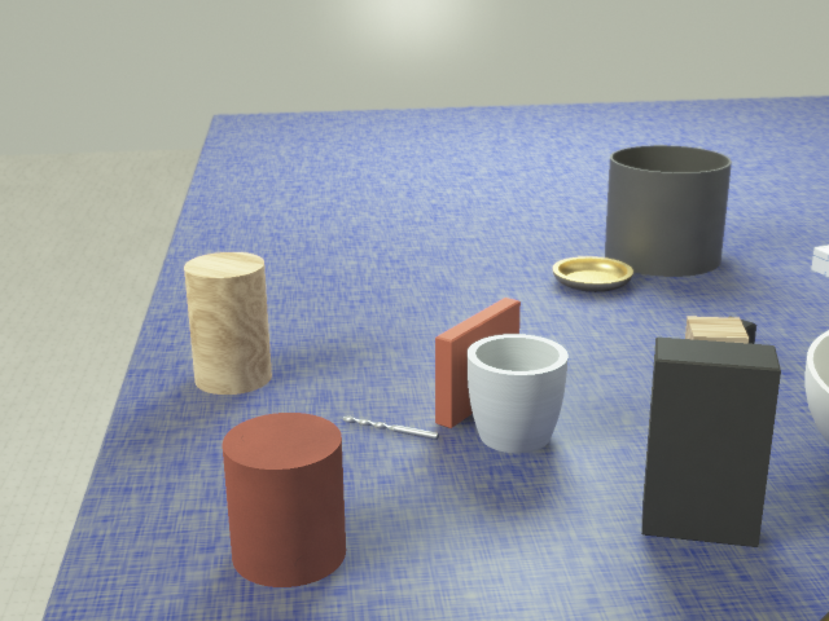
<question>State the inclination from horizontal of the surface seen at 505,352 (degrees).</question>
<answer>88</answer>
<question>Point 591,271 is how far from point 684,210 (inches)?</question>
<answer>3</answer>
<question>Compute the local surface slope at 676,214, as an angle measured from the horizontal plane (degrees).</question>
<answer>90</answer>
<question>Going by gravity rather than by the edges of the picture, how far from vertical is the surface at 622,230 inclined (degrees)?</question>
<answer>0</answer>
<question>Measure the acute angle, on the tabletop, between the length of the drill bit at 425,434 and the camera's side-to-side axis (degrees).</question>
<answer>23</answer>
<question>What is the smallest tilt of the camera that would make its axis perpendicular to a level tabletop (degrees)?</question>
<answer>68</answer>
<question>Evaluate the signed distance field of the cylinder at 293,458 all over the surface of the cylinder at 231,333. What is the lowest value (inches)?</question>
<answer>5</answer>
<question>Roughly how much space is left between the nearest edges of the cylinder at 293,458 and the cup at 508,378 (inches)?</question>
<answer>4</answer>
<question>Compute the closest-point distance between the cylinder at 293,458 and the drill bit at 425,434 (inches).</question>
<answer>3</answer>
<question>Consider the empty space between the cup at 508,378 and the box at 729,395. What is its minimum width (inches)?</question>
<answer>2</answer>
